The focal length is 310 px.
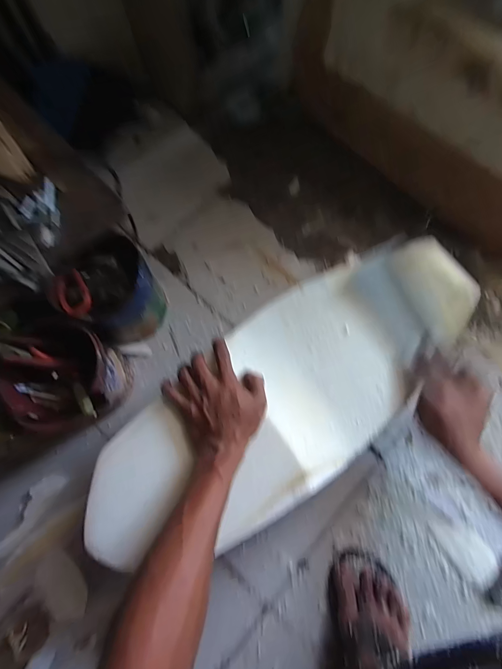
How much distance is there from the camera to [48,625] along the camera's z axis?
0.459 meters

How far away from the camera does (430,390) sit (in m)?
0.459

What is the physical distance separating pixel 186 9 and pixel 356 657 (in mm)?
1074

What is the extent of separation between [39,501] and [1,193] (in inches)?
18.20

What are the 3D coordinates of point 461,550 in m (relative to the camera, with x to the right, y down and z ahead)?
(0.350, 0.359, 0.519)

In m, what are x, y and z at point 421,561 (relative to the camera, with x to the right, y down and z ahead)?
(0.280, 0.374, 0.516)

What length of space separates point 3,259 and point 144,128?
1.753ft

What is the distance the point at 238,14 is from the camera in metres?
0.735

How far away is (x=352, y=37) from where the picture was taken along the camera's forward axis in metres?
0.563

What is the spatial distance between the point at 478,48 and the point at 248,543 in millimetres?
837

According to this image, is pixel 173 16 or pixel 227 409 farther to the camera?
pixel 173 16

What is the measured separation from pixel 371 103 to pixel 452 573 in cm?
86.4

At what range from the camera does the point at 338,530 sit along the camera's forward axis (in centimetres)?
52.6

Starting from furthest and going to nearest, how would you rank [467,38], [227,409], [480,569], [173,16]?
[173,16], [480,569], [467,38], [227,409]

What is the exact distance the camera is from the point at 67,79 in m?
0.590

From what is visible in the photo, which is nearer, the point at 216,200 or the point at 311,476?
the point at 311,476

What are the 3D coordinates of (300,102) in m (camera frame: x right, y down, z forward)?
(0.113, -0.531, 0.717)

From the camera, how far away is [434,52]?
498mm

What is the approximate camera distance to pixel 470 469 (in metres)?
0.416

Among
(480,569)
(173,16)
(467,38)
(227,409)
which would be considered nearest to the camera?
(227,409)

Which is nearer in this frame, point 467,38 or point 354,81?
point 467,38

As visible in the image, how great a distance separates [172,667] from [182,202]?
2.177ft

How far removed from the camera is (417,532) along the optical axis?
1.731ft
